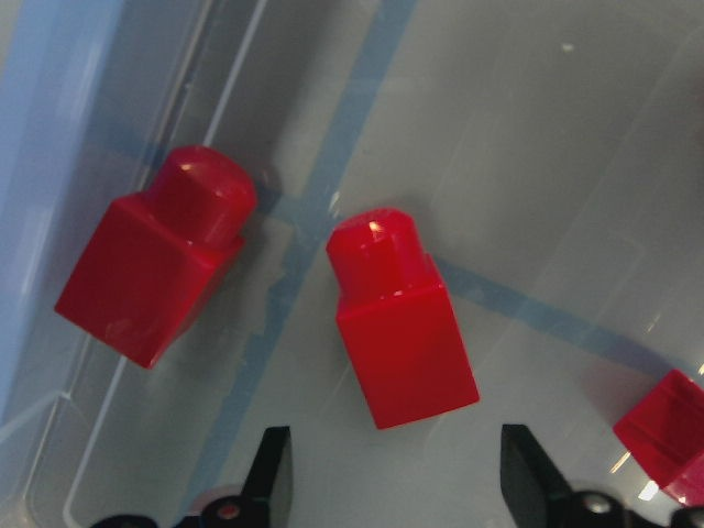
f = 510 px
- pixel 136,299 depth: 13cm
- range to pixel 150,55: 15cm
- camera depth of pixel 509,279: 17cm
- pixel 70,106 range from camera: 15cm
